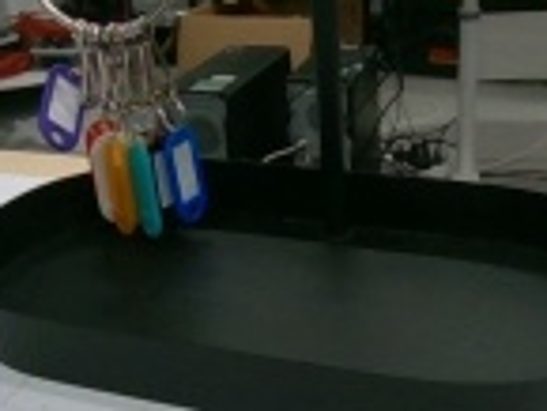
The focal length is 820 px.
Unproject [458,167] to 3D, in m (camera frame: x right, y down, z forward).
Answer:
(0.442, -0.087, 1.962)

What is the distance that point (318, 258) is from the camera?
1.280 feet

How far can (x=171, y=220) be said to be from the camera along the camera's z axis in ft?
1.402

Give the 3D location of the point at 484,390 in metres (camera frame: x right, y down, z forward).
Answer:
(0.065, 0.057, 0.248)

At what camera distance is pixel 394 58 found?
2929 millimetres

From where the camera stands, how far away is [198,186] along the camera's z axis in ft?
1.359

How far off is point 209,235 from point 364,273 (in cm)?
8.9

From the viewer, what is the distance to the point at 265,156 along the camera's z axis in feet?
6.430

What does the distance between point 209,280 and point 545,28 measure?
5.416 ft

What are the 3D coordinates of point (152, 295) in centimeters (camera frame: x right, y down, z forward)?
(-5.4, 4.1, 37.1)

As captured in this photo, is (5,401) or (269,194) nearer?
(5,401)

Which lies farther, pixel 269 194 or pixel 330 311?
pixel 269 194

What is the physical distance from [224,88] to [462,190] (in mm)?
1418

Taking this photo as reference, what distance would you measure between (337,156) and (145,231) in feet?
0.361

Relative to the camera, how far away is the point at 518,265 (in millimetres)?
366

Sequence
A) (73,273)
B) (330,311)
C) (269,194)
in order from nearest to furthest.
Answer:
(330,311) → (73,273) → (269,194)

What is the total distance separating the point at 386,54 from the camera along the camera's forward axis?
9.672 ft

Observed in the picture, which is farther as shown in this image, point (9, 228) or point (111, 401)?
point (9, 228)

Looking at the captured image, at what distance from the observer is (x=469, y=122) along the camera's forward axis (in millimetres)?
1898

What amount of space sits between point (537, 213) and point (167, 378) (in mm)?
183

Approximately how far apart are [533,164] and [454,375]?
198.3 cm

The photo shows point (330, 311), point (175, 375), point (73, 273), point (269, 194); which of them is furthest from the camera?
point (269, 194)

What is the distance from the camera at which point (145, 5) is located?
11.847 feet
